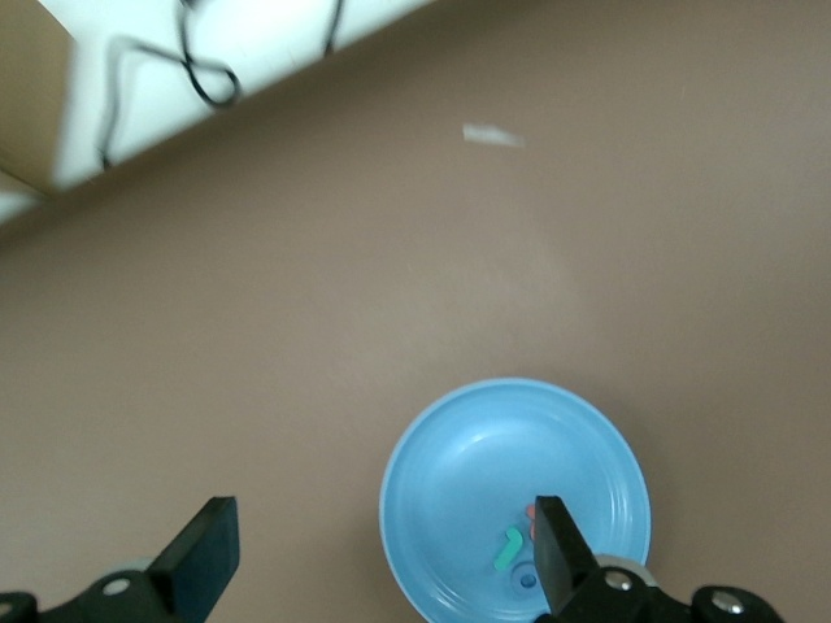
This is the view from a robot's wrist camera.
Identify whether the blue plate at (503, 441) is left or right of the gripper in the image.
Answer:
Looks like right.
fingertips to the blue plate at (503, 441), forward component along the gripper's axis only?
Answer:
0.23 meters along the approach axis.
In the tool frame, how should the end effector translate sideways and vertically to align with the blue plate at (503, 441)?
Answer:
Move the gripper 0.08 meters right and 0.06 meters down.
